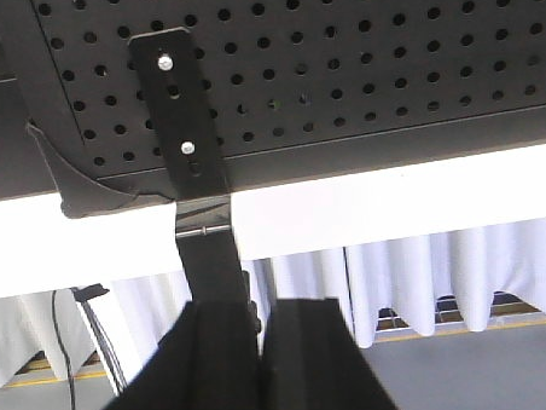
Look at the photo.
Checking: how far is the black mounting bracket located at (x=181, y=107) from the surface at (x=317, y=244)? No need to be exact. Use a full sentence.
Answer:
distance from the black mounting bracket located at (x=181, y=107) to the surface at (x=317, y=244) is roughly 10 cm
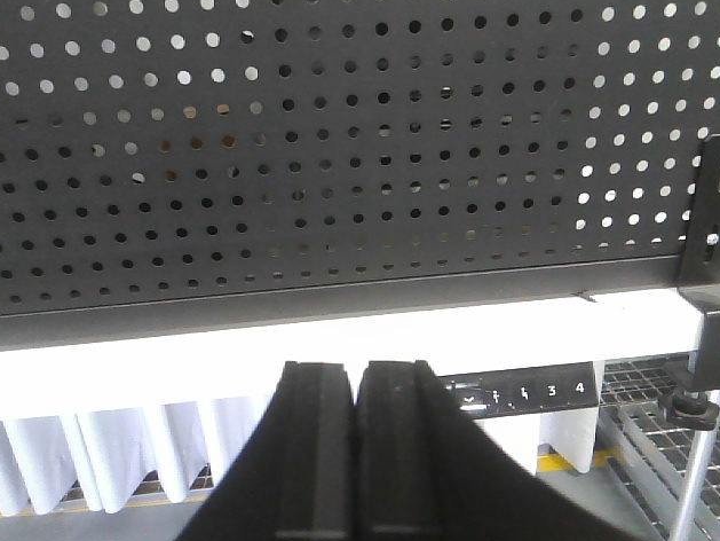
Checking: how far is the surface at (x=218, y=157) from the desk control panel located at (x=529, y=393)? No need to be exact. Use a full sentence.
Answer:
distance from the surface at (x=218, y=157) to the desk control panel located at (x=529, y=393) is roughly 22 cm
